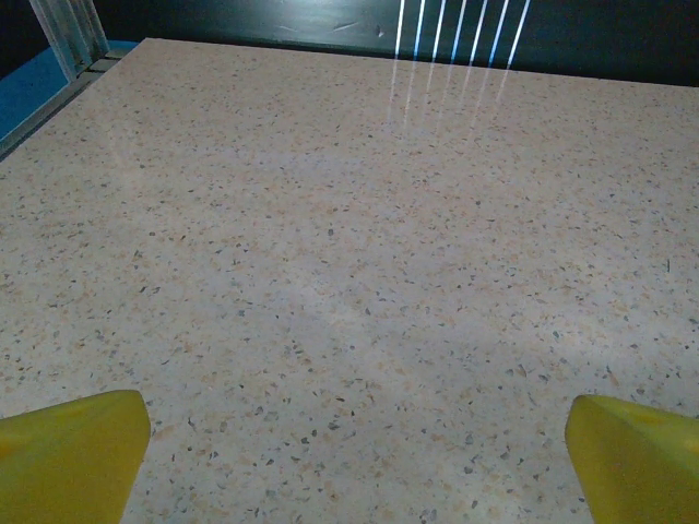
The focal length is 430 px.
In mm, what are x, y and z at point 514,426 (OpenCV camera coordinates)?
(67, 67, 171)

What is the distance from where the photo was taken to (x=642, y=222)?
25.9cm

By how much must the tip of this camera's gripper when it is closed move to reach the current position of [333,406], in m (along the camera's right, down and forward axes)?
(-0.008, 0.025, 0.080)

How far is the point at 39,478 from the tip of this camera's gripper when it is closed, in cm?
5.6

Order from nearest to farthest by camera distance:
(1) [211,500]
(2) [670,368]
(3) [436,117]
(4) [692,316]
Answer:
1. (1) [211,500]
2. (2) [670,368]
3. (4) [692,316]
4. (3) [436,117]

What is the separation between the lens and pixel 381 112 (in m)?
0.336

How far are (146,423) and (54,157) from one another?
26.3 centimetres

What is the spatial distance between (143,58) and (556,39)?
1.265 feet

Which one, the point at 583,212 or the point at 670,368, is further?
the point at 583,212

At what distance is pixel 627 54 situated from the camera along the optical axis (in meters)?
0.398

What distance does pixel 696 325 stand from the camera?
0.681 feet

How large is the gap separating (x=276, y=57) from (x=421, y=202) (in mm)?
237

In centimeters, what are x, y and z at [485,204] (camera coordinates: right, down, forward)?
(8.5, -3.5, 26.5)

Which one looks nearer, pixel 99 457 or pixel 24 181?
pixel 99 457

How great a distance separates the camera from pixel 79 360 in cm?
18.3

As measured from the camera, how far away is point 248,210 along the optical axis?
0.253 meters

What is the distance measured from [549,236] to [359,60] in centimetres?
25.9

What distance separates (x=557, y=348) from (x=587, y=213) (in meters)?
0.110

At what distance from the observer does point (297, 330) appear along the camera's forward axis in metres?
0.198

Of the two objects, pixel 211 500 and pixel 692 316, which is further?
pixel 692 316

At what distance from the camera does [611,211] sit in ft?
0.871

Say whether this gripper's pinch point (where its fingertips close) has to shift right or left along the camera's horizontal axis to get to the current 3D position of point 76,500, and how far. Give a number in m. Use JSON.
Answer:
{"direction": "left", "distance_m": 0.048}

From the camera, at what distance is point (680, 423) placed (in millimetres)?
75

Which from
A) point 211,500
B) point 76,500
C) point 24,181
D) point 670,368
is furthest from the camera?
point 24,181

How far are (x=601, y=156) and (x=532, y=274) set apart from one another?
5.66 inches

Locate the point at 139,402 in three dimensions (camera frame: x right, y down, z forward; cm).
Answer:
(-4.5, 3.0, 9.1)

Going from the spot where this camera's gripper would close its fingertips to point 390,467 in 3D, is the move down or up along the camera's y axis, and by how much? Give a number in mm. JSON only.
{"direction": "down", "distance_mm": 43}
